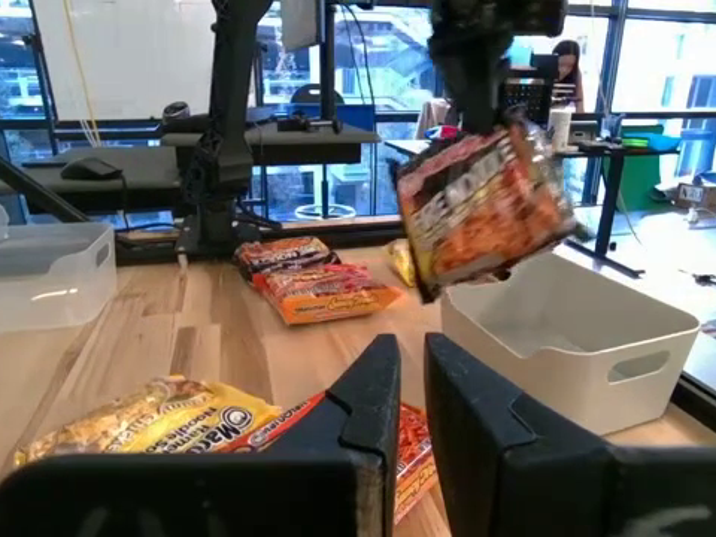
If the far-corner orange packet at pixel (328, 291) were put where the yellow packet at pixel (184, 416) is and the yellow packet at pixel (184, 416) where the far-corner orange packet at pixel (328, 291) is, would the yellow packet at pixel (184, 416) be moving away from the camera?
1: yes
2: no
1

Suppose you list the objects from nearest to farthest relative to the camera. Is the far-corner orange packet at pixel (328, 291) listed earlier than the yellow packet at pixel (184, 416)?
1: yes
2: no
2

If only the yellow packet at pixel (184, 416) can be moved, which way, left or right, should it go in the camera image to line up with the gripper?
1: right
2: left
1

Is a small leftward camera yaw a good way to centre the yellow packet at pixel (184, 416)?
1: no
2: yes
2

